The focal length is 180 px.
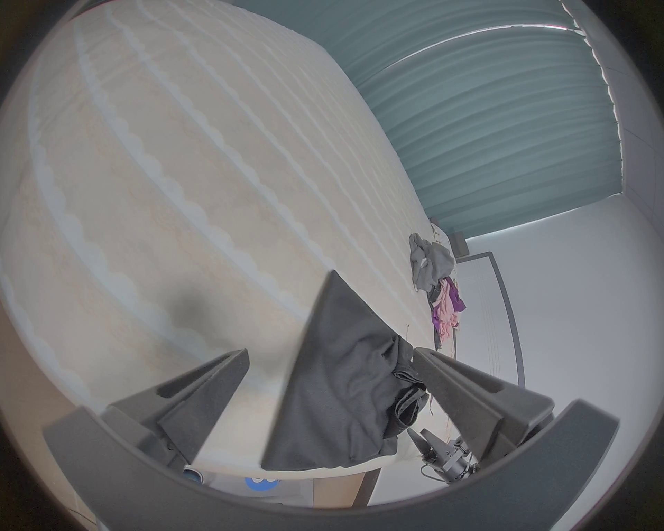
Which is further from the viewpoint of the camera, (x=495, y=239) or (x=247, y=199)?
(x=495, y=239)

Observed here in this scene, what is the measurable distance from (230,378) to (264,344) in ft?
0.24

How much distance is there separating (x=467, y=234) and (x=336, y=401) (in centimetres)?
202.8

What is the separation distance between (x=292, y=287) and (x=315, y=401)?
0.384ft

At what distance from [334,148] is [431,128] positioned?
1.32m

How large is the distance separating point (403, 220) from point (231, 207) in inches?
22.93

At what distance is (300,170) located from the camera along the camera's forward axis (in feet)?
0.75

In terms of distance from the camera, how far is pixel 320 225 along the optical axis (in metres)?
0.24

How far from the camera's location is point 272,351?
0.473 ft

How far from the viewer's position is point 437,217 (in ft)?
5.16

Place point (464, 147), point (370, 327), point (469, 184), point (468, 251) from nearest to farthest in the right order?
point (370, 327), point (464, 147), point (469, 184), point (468, 251)

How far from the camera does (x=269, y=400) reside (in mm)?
127

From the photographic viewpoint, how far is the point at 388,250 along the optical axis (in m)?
0.41

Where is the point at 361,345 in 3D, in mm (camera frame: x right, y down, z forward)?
(41, 105, 227)

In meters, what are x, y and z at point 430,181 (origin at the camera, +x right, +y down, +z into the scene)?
(0.857, -0.740, 1.348)

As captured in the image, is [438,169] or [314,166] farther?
[438,169]

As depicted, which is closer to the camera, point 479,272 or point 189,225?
point 189,225

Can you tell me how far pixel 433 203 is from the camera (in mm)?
1480

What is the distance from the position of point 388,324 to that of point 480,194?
167.9 cm

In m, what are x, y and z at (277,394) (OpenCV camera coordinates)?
(-0.048, 0.114, 0.135)

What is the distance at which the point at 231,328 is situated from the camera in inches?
4.83

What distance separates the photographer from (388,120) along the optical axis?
1.11 metres

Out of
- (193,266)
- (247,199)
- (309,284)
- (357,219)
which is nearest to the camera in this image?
(193,266)
